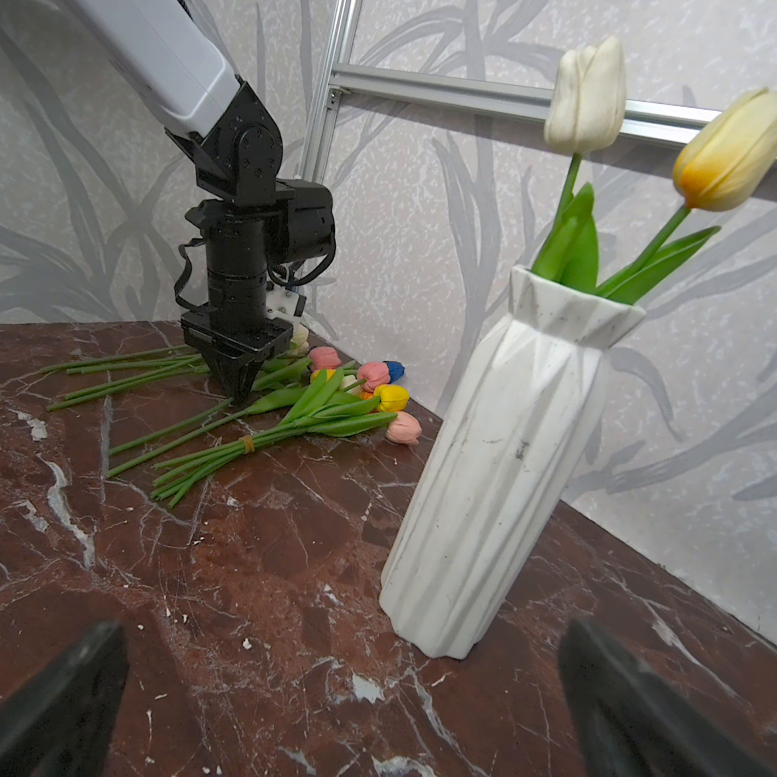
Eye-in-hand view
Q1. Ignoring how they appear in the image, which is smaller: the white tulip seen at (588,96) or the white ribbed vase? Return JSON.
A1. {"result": "white tulip"}

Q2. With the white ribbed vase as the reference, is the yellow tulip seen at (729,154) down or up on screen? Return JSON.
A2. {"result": "up"}

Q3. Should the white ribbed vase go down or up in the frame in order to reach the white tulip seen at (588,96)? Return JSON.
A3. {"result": "up"}

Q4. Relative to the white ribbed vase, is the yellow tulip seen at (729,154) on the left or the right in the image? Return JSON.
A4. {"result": "right"}

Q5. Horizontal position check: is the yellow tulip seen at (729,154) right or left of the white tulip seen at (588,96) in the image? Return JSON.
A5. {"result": "right"}

